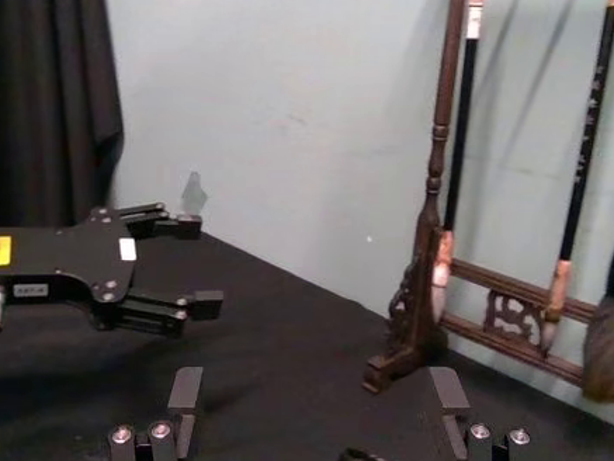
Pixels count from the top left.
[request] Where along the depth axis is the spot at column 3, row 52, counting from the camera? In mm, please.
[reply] 840 millimeters
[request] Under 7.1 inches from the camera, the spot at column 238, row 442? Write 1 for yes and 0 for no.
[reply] 0
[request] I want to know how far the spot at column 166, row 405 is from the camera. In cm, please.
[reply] 40.7 centimeters
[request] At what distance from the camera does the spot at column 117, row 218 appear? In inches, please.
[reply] 14.1 inches
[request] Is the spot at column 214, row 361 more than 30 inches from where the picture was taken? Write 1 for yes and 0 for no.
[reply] 0
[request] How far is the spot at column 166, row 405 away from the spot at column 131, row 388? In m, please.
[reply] 0.035 meters
